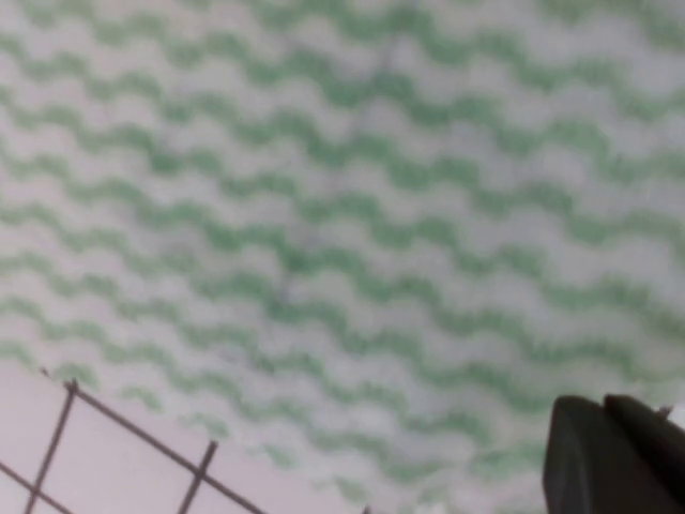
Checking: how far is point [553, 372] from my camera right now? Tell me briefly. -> Point [553, 372] appears at a camera distance of 16 centimetres.
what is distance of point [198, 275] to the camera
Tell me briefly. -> In this image, the depth of point [198, 275] is roughly 18 centimetres.
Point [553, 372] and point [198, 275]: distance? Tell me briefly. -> The direct distance between point [553, 372] and point [198, 275] works out to 10 centimetres.
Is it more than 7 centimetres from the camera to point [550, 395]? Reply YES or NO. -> YES
